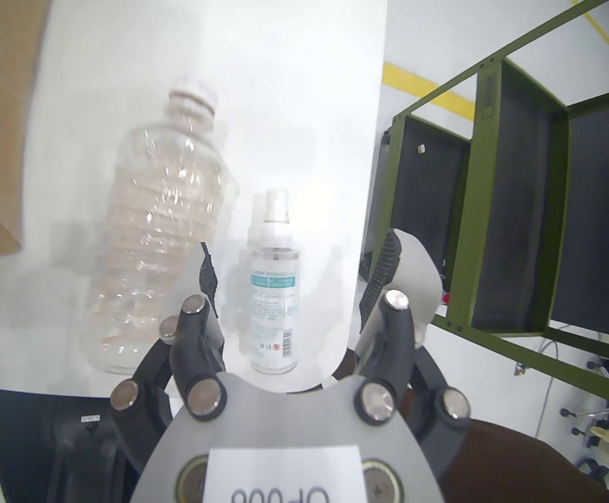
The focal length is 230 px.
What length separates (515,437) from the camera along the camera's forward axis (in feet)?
1.042

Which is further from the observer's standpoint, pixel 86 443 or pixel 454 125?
pixel 454 125

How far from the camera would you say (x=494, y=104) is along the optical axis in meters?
0.483

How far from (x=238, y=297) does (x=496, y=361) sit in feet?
5.453

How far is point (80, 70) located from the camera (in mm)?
158

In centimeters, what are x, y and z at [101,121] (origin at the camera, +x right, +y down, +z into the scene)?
(-14.8, -9.4, 16.5)

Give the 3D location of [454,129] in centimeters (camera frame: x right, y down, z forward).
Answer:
(74.6, -53.1, 100.4)

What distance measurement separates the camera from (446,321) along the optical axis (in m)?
0.522

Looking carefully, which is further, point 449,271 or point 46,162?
point 449,271

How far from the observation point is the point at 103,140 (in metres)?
0.167

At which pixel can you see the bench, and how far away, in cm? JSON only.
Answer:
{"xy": [295, 94], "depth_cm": 20.3}

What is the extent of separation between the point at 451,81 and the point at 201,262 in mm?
818

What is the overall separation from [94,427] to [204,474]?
715 millimetres

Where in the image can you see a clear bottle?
(152, 230)

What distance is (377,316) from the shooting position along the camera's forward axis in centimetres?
8.0

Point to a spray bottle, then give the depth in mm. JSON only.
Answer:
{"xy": [272, 305], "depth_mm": 167}

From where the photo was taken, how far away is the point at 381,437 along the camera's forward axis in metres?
0.050

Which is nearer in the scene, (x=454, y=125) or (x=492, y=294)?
(x=492, y=294)

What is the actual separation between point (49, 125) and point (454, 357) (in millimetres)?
1505

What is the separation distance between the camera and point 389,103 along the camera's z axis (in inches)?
36.47
